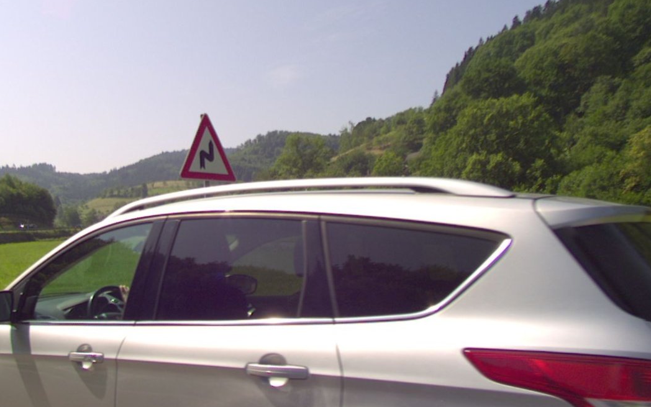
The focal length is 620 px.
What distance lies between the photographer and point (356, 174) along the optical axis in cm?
216

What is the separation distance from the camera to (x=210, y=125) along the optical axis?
6841mm

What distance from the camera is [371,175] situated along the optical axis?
2.13 m

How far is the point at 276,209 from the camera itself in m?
2.26

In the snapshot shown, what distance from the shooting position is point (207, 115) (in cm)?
680

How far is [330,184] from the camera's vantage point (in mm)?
2182

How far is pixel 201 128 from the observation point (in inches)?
264

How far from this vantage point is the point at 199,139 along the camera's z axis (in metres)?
6.64
